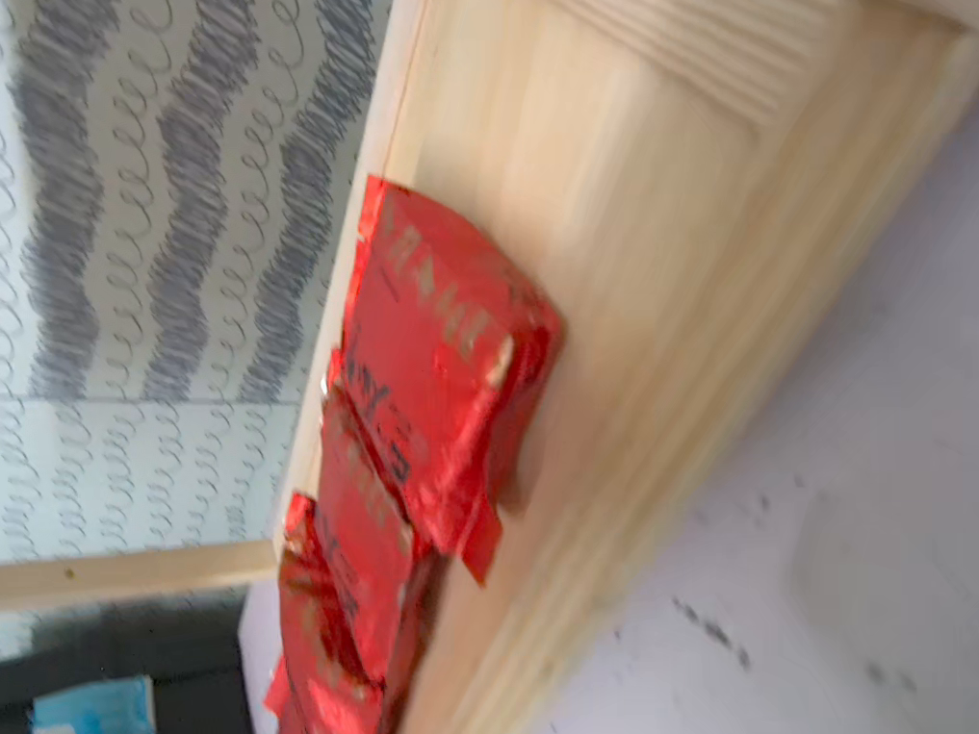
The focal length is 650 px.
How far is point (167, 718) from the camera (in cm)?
46.7
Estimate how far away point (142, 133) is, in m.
0.301
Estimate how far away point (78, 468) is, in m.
0.418
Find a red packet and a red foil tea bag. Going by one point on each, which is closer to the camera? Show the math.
Red packet: at (375, 550), depth ≈ 17.2 cm
Red foil tea bag: at (452, 330), depth ≈ 13.6 cm
Compare the depths: 13.6 < 17.2
Answer: red foil tea bag
